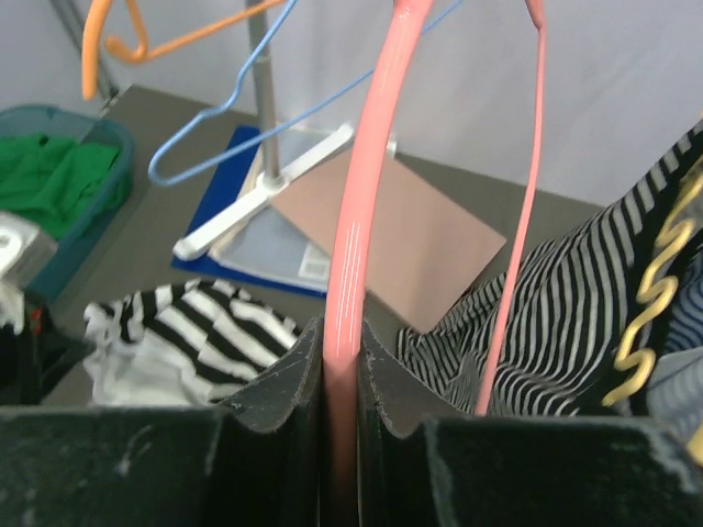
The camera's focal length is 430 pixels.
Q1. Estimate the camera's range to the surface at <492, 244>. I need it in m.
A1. 0.691

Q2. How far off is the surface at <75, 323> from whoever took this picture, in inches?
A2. 23.3

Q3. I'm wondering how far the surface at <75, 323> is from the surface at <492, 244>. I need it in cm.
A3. 62.9

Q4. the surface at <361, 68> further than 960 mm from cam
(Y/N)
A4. N

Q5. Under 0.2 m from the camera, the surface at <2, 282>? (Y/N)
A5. N

